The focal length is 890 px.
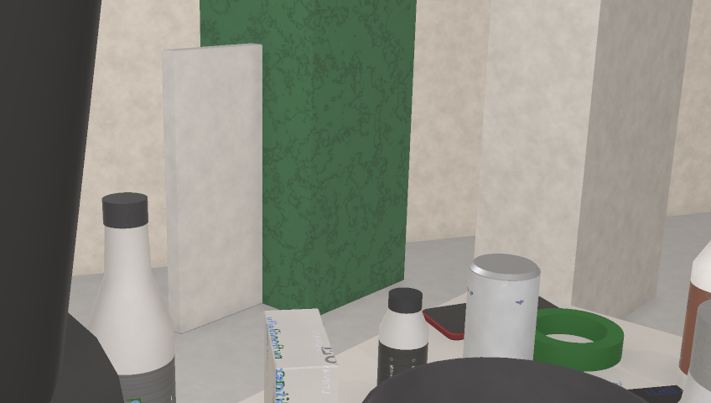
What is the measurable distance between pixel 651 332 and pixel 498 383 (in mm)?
409

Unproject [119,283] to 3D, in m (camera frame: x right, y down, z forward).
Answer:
(-0.159, 0.055, 0.600)

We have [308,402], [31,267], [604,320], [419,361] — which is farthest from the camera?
[604,320]

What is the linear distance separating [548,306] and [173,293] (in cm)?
206.7

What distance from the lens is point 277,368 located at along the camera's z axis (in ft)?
1.588

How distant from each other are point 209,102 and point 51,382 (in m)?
2.495

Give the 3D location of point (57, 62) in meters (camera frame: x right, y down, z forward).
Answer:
(-0.113, -0.052, 0.336)

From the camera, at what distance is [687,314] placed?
2.797 ft

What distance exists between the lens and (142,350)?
602 millimetres

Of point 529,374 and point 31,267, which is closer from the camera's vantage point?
point 31,267

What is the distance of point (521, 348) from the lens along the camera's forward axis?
0.817 m

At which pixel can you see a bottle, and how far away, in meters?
(133,306), 0.600 meters

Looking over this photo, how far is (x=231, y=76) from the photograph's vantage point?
9.510 ft

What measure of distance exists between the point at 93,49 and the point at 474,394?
1.318ft

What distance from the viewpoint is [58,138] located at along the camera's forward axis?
351 mm

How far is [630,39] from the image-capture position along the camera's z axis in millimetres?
2758

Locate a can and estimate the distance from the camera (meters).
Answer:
(501, 306), 0.803 meters

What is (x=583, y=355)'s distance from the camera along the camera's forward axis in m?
0.883

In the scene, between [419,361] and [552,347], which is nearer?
[419,361]
